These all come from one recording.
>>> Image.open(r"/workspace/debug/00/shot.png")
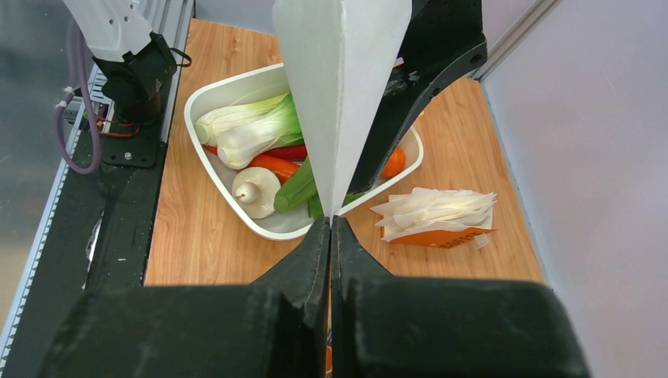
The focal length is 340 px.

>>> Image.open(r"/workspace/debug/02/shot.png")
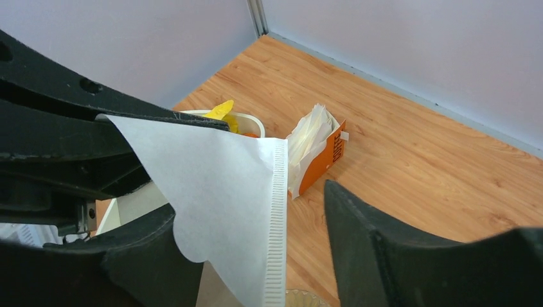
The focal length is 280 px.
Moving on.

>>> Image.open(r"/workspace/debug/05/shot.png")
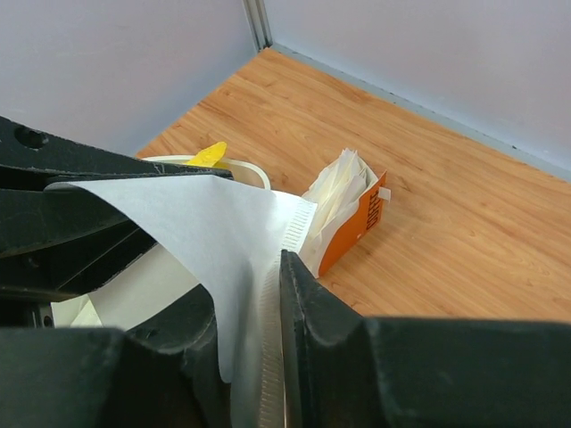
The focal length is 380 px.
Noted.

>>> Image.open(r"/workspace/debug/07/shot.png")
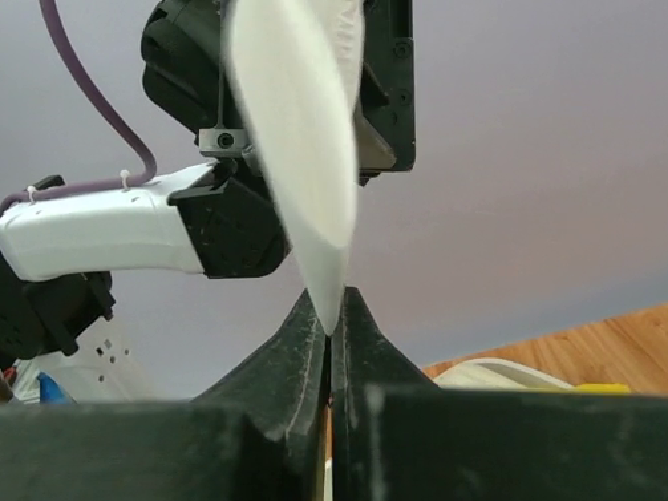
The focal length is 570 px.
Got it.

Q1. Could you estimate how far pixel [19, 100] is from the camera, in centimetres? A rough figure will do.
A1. 69cm

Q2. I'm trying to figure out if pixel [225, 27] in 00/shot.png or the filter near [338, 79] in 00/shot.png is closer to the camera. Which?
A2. the filter near [338, 79] in 00/shot.png

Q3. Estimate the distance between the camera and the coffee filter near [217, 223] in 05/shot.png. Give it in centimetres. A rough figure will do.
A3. 14cm

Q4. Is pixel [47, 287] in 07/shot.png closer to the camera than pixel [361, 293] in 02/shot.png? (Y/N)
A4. N

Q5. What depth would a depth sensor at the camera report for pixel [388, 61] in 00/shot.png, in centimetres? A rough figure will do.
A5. 16cm

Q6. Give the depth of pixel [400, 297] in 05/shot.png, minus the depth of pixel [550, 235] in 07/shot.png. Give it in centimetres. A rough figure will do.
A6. -30cm

